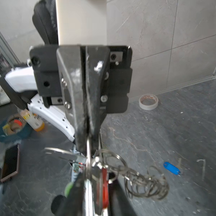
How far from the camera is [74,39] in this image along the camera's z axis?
0.386 ft

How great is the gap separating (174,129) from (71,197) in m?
0.548

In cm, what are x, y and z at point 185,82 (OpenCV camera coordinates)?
(46.0, -14.3, 78.2)

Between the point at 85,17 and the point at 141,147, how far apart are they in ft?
1.567

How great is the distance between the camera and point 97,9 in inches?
4.12

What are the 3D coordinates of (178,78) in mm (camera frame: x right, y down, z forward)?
(411, -162, 759)

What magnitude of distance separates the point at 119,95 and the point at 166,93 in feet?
2.051

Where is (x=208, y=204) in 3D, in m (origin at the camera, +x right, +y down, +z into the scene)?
(0.269, 0.245, 0.358)

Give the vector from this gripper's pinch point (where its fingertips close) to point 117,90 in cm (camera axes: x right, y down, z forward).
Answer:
(2.1, -7.0, 4.6)

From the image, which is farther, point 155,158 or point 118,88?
point 155,158

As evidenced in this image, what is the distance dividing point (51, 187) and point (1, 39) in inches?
23.96

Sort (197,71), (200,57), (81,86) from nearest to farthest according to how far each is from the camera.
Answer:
(81,86) → (200,57) → (197,71)

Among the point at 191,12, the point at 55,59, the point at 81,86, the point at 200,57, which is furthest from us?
the point at 200,57

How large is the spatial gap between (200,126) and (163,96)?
0.211 meters

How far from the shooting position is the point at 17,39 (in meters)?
0.490

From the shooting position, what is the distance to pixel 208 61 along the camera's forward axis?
28.41 inches

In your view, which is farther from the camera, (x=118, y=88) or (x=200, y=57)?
(x=200, y=57)

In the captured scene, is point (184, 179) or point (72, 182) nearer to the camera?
point (184, 179)

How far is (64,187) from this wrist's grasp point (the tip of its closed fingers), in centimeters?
44.7

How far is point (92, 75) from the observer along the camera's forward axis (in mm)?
81

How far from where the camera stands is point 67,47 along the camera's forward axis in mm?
99

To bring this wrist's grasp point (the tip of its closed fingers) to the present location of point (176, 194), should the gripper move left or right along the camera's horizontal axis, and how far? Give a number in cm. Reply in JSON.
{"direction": "right", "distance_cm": 21.2}

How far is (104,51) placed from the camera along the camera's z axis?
0.100 metres

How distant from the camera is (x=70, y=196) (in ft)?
0.220

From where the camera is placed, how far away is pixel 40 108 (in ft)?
1.298

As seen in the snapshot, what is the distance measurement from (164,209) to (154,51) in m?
0.604

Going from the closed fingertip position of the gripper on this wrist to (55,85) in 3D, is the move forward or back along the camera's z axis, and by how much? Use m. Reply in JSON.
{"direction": "forward", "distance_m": 0.029}
